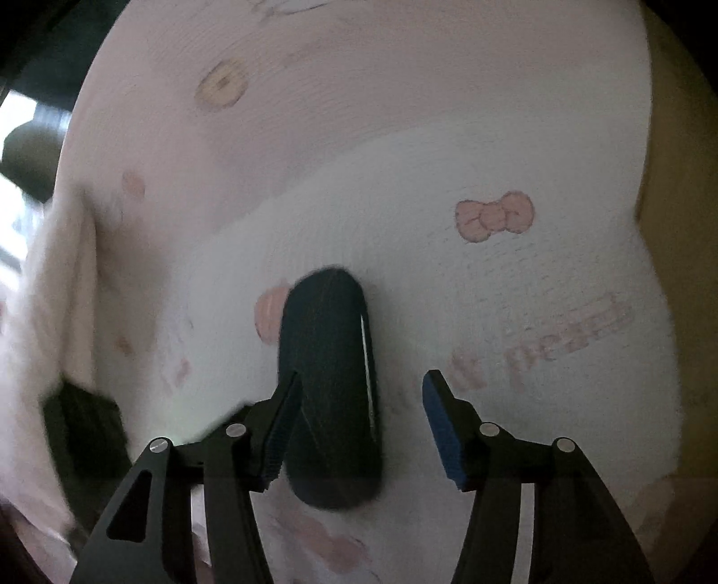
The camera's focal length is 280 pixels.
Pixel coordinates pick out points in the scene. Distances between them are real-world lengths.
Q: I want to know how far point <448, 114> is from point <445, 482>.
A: 29.0cm
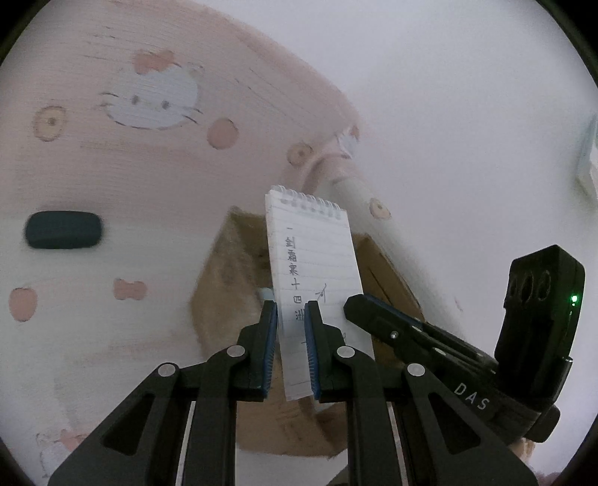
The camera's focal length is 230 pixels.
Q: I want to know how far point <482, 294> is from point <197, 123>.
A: 70.4cm
